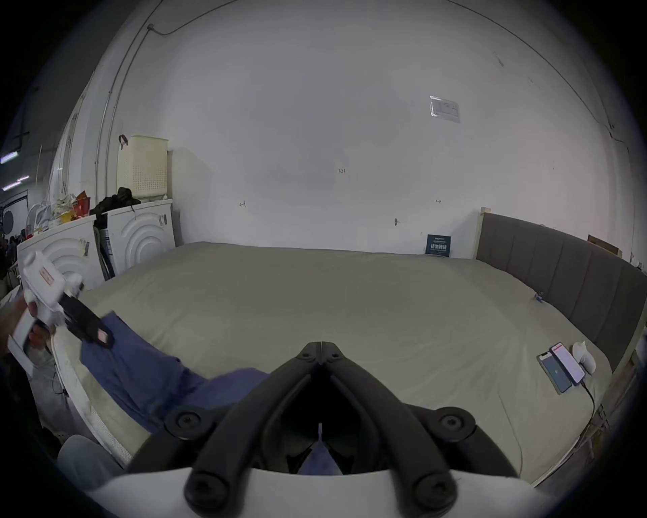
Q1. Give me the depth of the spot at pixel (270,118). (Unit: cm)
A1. Roughly 95.7 cm from the viewpoint.

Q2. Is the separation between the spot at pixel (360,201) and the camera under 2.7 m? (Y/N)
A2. Y.

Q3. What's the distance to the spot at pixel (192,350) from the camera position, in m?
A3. Approximately 0.317 m.

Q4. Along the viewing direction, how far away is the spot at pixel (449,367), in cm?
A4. 29.7 cm or so.

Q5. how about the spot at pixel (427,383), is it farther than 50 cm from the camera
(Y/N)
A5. N.

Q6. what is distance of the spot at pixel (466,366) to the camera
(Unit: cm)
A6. Estimated at 28.8 cm.

